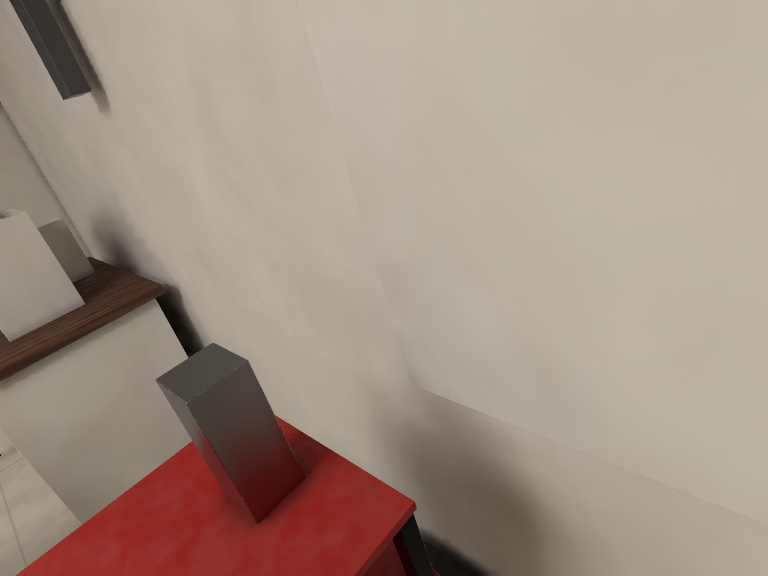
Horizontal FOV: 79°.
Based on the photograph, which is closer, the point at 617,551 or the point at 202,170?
the point at 617,551

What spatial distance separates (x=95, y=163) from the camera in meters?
1.87

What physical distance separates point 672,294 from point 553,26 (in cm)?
29.4

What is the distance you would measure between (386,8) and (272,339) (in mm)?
1175

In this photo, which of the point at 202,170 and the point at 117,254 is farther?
the point at 117,254

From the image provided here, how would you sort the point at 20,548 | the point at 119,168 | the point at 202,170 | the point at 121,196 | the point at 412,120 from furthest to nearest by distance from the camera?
the point at 20,548, the point at 121,196, the point at 119,168, the point at 202,170, the point at 412,120

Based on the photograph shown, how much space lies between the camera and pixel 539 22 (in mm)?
440

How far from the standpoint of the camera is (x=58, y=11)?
1.37 m

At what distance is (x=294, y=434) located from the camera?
0.80 metres

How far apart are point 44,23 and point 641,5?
1.56m

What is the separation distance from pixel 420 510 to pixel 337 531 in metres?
0.91

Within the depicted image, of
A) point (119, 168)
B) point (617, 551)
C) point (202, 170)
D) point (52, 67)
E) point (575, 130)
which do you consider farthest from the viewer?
point (119, 168)

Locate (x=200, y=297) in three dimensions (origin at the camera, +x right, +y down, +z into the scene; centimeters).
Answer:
(-72.5, 3.8, 183.2)

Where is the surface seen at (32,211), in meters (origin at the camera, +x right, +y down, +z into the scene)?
(-1.985, -0.432, 2.617)

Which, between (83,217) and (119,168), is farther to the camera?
(83,217)

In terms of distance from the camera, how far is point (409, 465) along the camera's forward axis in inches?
51.88

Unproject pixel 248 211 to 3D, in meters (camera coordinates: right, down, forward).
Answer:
(-0.350, -0.198, 1.199)

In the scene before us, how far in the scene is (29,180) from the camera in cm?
258.6

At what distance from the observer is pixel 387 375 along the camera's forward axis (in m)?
1.14

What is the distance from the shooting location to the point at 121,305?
5.886 feet

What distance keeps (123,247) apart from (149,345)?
0.62m

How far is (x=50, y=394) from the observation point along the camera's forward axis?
1697mm

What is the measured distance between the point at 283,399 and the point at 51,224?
1.40 meters
